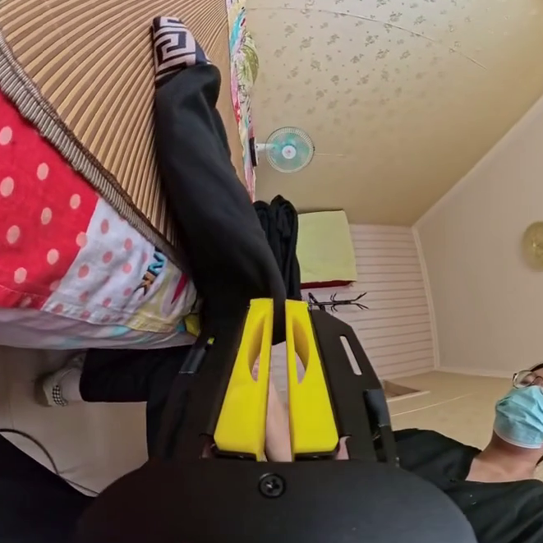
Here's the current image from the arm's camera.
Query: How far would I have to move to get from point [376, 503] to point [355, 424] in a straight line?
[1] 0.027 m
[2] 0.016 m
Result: 1
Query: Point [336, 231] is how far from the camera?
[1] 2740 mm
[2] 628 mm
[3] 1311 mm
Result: 1
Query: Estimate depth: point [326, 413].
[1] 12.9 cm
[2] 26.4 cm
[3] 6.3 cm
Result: 3
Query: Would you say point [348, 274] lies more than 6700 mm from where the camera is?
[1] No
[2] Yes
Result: 1
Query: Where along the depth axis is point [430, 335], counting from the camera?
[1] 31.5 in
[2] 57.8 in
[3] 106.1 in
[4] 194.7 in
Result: 3
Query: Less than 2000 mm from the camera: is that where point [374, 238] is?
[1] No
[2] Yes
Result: 1
